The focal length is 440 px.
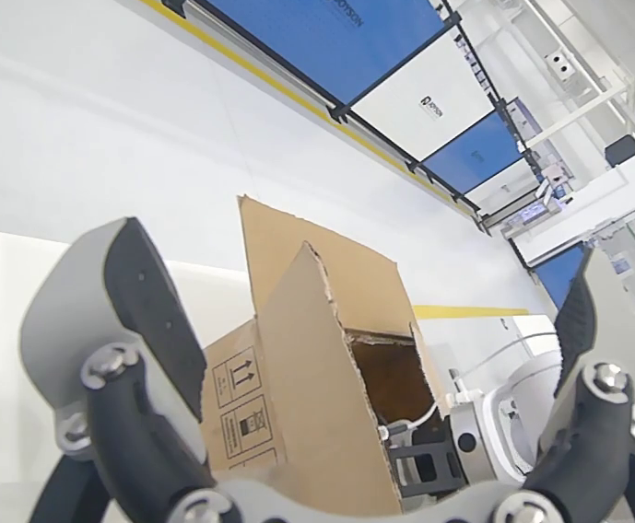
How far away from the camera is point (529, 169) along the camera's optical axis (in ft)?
16.957

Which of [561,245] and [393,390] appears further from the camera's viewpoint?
[561,245]

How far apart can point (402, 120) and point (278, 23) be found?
1450mm

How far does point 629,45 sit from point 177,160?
821.7 cm

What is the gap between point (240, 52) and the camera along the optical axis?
8.153 feet

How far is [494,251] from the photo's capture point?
217.42 inches

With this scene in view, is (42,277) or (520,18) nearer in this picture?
(42,277)

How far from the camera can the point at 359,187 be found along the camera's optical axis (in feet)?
9.687

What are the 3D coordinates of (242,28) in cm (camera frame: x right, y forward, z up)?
(-41.6, 238.5, 129.1)

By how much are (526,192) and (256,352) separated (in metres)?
6.109

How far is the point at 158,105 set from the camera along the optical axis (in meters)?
1.688

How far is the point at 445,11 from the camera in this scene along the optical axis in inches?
104.24

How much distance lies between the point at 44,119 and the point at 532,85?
737.2 centimetres

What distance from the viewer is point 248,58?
2519 mm

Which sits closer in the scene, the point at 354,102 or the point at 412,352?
the point at 412,352

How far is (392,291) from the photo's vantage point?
57.4 cm

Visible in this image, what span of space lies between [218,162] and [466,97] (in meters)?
2.515

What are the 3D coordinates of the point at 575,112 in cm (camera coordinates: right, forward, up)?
(413.4, 650.3, 238.9)

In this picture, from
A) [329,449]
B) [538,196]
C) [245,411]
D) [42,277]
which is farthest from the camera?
[538,196]

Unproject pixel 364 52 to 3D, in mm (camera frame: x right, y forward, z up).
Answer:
(302, 2766, 1370)

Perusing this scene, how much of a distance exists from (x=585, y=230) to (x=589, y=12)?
4.005 metres

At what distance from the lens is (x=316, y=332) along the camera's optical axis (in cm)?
25.1

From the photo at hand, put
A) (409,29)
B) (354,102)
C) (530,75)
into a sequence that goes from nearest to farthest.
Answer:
(409,29)
(354,102)
(530,75)
